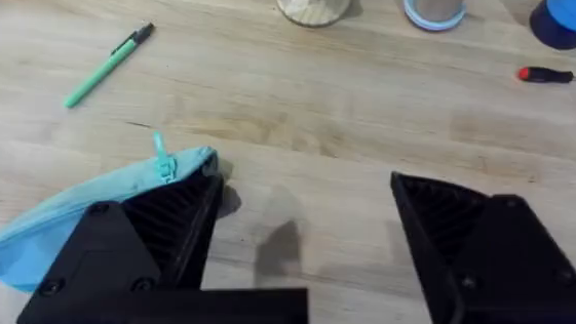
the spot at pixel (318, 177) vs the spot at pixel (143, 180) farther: The spot at pixel (318, 177).
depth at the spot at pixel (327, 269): 0.395 m.
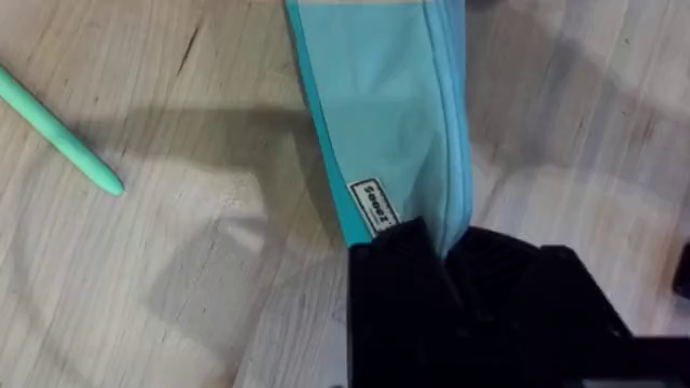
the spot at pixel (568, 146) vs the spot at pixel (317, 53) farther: The spot at pixel (568, 146).
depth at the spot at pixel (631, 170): 0.312 m.
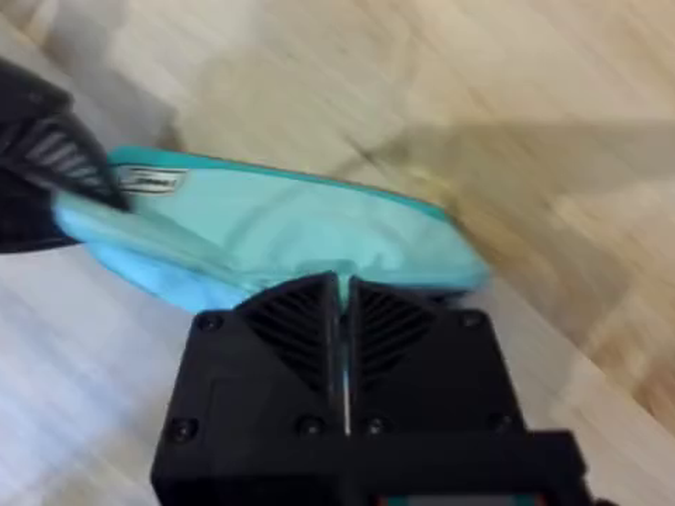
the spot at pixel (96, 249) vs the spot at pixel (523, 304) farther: The spot at pixel (523, 304).
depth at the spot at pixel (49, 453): 0.372 m.
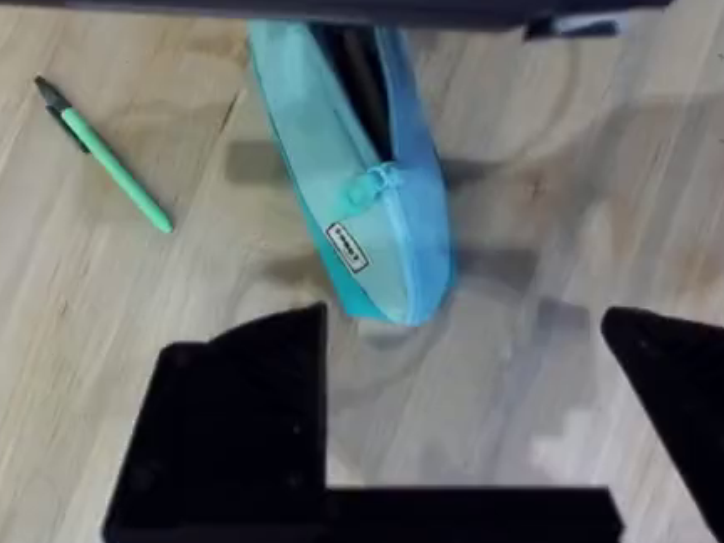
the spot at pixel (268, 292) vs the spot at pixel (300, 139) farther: The spot at pixel (268, 292).
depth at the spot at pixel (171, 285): 0.405 m.
